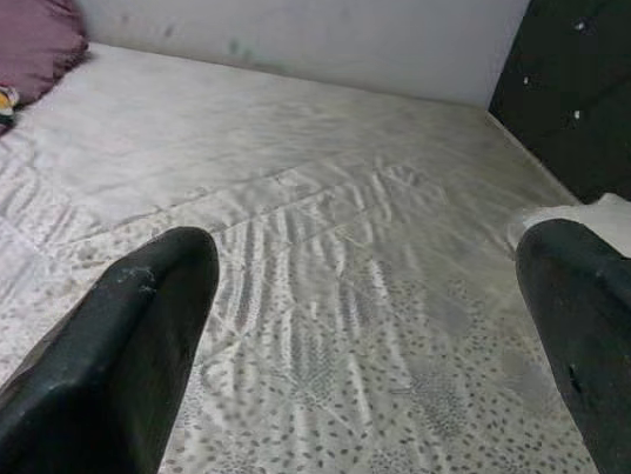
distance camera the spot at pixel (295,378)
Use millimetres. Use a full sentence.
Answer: The spot at pixel (295,378) is at a depth of 548 millimetres.
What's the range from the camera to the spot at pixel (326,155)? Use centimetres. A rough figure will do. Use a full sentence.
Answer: The spot at pixel (326,155) has a depth from the camera of 101 centimetres.
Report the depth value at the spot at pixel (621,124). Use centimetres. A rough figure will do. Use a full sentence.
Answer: Measured from the camera, the spot at pixel (621,124) is 97 centimetres away.
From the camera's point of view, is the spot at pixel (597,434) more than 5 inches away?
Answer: Nope.
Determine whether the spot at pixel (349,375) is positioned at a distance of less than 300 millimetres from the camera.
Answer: Nope.
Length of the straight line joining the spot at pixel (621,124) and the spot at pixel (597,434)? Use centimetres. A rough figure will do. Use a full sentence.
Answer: The direct distance between the spot at pixel (621,124) and the spot at pixel (597,434) works out to 111 centimetres.
